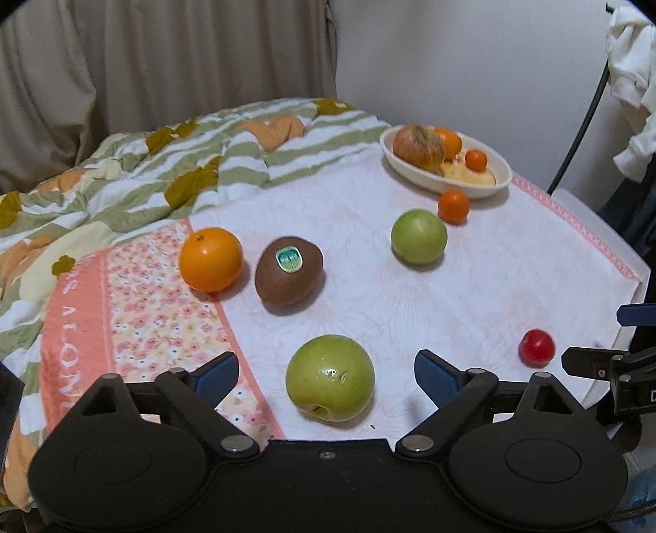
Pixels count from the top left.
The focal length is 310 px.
Operator: If a person described the green apple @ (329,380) as being to the left of the small orange @ (210,263) here, did they make an error? Return JSON.
Robot: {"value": "yes"}
Operator: Ranked by vertical place in the image, with rank 1 nearest the top edge, which of the green apple or the kiwi has the higher-numbered rank? Return JSON.
Robot: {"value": "the green apple"}
Operator: If the photo is rotated 90 degrees clockwise, which ends up farther right: the green apple or the kiwi? Return JSON.
Robot: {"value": "the kiwi"}
Operator: Would a robot be mistaken if it reported that the small orange @ (210,263) appears right of the green apple in the camera image? Return JSON.
Robot: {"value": "yes"}
